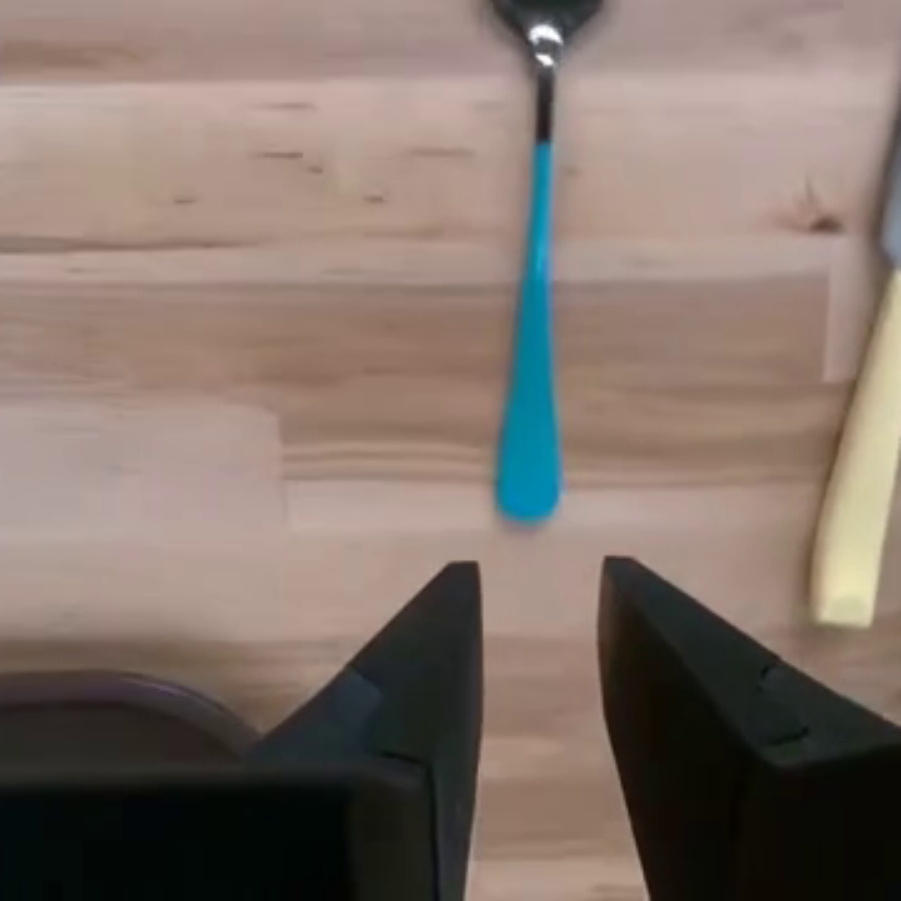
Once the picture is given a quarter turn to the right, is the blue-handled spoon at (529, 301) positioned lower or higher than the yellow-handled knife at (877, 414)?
higher

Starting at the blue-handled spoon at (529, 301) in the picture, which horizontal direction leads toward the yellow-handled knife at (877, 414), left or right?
right

